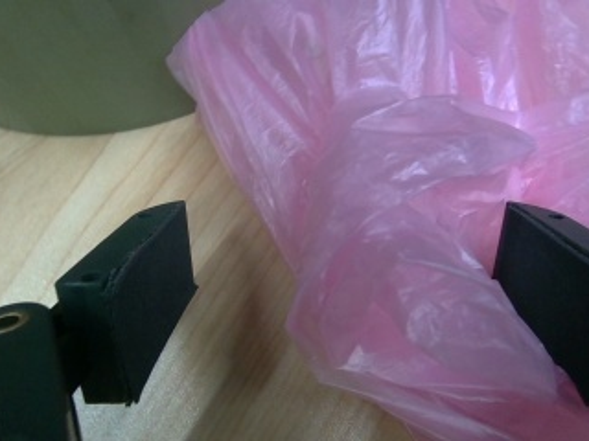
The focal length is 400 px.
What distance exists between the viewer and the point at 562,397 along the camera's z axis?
0.234 feet

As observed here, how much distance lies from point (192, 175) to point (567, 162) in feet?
0.331

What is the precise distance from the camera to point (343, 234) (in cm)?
8.8

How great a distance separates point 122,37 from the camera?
0.101 meters

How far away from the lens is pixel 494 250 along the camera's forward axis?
92mm

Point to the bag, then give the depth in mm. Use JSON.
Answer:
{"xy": [435, 184], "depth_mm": 93}

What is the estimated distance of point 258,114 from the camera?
0.335ft

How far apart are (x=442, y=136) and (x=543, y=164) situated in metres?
0.026

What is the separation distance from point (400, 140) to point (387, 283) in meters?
0.037

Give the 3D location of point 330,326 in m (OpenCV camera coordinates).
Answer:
(0.008, 0.022, 0.083)

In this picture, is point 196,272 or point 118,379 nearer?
point 118,379

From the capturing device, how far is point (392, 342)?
0.080m

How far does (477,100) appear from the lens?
0.107 m

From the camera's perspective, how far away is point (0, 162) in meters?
0.125

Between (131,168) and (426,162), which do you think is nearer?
(426,162)

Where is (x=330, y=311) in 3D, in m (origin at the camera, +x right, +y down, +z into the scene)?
(0.008, 0.019, 0.084)

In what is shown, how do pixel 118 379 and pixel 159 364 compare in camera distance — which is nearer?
pixel 118 379

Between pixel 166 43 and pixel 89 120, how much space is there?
3.5cm
